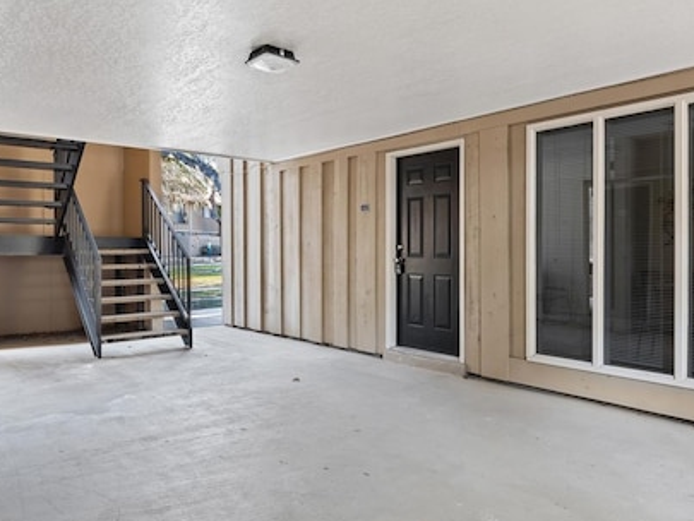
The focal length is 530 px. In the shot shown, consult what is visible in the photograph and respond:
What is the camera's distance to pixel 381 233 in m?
5.97

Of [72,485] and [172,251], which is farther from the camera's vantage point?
[172,251]

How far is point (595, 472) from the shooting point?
2.89m

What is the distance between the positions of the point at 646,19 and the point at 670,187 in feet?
4.60

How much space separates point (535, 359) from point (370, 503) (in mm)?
2574

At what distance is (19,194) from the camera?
24.1ft

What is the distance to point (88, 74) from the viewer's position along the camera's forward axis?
145 inches

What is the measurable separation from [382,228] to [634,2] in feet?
11.7

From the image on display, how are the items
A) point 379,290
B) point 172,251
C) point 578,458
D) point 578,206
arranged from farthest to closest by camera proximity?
point 172,251 → point 379,290 → point 578,206 → point 578,458

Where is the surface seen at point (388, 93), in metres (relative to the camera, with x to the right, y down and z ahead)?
(0.33, -1.36, 4.27)

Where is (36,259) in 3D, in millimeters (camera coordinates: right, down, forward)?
(-4490, -15, 7620)

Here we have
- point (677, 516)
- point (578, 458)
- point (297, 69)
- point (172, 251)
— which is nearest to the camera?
point (677, 516)

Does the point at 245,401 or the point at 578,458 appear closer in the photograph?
the point at 578,458

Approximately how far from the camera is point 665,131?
3.85 m

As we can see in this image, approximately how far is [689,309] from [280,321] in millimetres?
5013

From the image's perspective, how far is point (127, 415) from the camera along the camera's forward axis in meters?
3.89

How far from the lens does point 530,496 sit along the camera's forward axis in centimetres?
261

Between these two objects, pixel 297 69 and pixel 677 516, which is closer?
pixel 677 516

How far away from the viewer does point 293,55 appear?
132 inches

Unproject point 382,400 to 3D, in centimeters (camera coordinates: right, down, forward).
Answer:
(29, 113, 430)

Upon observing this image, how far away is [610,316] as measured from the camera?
4160 millimetres

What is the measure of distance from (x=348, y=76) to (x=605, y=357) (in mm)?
2946

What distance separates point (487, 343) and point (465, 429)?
148 cm
